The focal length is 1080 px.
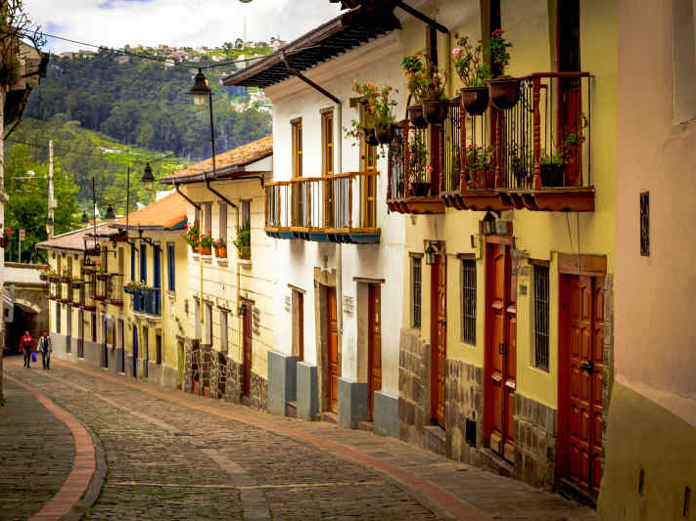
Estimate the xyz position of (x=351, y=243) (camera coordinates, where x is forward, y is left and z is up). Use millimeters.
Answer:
(18705, -67, 288)

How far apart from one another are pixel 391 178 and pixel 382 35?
2685 millimetres

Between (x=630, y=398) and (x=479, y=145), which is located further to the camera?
(x=479, y=145)

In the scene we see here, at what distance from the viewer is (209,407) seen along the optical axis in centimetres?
2500

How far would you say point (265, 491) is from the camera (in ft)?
37.2

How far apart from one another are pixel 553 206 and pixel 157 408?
49.8ft

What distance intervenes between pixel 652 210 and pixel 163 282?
30.0 meters

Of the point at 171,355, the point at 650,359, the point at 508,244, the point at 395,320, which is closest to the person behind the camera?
the point at 650,359

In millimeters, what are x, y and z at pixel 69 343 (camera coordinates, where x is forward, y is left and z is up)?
(53254, 13723, -4107)

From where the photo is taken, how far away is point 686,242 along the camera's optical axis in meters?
6.81

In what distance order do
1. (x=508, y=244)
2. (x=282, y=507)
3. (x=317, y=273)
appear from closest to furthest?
(x=282, y=507) < (x=508, y=244) < (x=317, y=273)

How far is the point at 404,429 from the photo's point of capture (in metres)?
16.5

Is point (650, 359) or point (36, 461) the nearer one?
point (650, 359)

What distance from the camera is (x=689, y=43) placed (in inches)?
278

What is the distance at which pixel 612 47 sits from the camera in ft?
31.8

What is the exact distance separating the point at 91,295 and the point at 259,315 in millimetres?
23166

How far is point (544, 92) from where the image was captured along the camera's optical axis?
11.0m

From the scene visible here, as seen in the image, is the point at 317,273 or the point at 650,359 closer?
the point at 650,359

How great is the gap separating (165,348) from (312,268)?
16.3 metres

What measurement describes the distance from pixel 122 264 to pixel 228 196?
1589 cm

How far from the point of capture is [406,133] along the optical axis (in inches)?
582

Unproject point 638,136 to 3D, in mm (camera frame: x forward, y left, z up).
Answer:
(8088, -2166, 926)

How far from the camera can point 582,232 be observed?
10.2 metres
